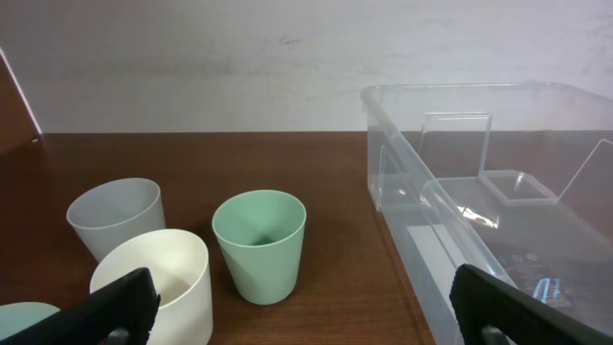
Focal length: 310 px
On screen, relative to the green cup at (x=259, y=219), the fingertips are lower.
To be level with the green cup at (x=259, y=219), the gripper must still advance 18.2 cm.
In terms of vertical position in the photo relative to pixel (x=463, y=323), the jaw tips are further up.
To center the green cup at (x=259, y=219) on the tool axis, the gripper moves 4.7 cm left and 10.2 cm down.
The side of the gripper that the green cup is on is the left.
